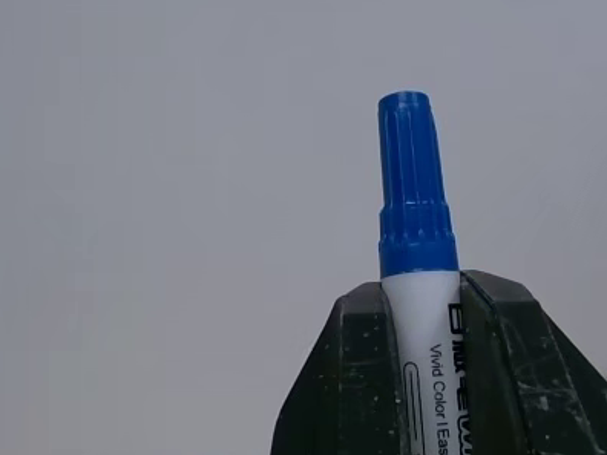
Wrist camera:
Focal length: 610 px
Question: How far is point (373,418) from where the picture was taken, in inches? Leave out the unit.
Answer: 2.5

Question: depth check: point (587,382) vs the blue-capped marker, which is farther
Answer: blue-capped marker

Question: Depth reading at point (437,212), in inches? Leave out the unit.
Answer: 3.7

